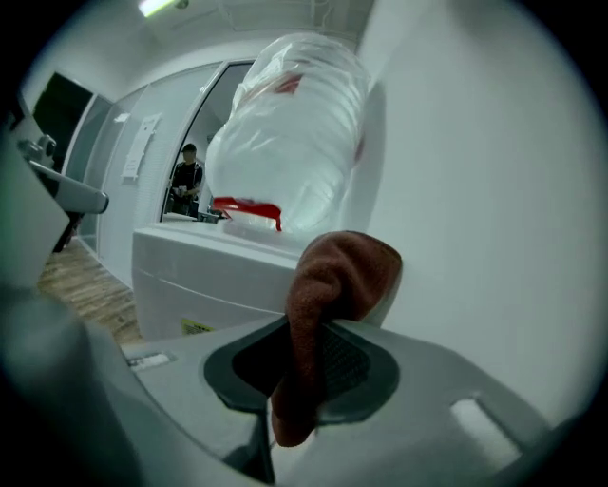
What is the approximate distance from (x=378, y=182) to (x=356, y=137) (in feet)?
0.32

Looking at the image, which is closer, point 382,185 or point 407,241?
point 407,241

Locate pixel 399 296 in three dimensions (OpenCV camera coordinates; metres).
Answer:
(0.066, 0.037, 0.087)

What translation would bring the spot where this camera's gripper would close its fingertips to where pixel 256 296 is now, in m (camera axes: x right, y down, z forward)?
(-0.039, -0.004, 0.020)

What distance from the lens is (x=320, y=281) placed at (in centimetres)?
8.9

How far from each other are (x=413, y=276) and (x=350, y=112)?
0.23 metres

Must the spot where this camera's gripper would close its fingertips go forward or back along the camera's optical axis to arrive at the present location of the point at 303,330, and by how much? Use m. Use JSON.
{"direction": "back", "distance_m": 0.024}

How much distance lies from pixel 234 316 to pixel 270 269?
0.06 meters

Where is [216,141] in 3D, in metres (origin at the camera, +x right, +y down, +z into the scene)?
(-0.132, -0.152, 0.165)

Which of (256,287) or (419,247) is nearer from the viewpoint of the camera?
(419,247)

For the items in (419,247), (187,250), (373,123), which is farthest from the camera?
(373,123)

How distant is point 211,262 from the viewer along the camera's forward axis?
117 millimetres

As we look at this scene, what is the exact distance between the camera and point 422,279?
7.2 centimetres

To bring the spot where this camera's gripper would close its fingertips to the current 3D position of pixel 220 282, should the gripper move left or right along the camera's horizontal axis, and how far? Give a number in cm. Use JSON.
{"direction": "left", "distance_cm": 7.2}

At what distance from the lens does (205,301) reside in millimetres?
121

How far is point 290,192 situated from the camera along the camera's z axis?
17.0 cm

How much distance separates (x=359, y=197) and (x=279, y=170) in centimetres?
12.1

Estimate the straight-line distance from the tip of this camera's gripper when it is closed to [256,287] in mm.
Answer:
45

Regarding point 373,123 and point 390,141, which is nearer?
point 390,141

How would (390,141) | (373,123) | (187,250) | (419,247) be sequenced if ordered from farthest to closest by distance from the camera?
(373,123)
(390,141)
(187,250)
(419,247)

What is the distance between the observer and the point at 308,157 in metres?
0.16

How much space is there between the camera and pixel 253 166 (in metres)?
0.16

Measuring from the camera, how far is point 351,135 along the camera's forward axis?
17.8cm

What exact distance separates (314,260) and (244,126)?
18.4cm

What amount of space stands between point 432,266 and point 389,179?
104 mm

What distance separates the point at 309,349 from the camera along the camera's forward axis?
0.271 feet

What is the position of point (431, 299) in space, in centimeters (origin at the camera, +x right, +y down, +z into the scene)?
(7.0, 3.1, 6.1)
